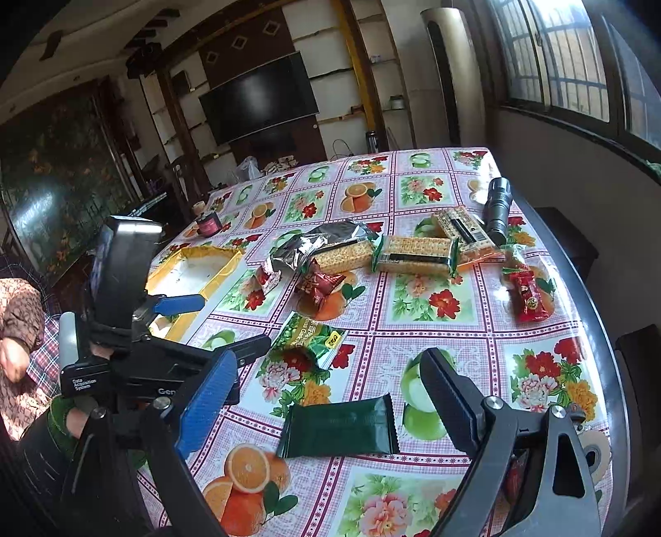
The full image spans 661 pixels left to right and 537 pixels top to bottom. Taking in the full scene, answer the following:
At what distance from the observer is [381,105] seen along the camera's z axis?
6.047 feet

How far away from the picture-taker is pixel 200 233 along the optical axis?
23.51 inches

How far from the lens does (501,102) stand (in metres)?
1.245

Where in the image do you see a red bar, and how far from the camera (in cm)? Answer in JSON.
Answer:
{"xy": [528, 298], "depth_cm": 20.1}

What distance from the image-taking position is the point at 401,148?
2057mm

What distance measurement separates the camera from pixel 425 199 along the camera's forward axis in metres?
0.403

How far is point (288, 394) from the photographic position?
0.220m

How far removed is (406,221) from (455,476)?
0.362m

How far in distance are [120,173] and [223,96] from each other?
1776 mm

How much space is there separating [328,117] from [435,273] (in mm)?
2375

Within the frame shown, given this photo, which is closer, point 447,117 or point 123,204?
point 447,117

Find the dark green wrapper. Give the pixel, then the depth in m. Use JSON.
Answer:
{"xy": [340, 425], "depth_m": 0.176}

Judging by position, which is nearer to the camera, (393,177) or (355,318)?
(355,318)

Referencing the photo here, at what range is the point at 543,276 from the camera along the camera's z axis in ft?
0.723

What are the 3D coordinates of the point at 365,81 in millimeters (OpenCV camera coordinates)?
(331, -1741, 1720)

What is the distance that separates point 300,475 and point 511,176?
1.963m

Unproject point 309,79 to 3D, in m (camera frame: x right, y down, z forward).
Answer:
(-0.167, -1.805, 1.780)

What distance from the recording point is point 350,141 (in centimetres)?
221.3

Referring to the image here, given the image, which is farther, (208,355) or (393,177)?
(393,177)
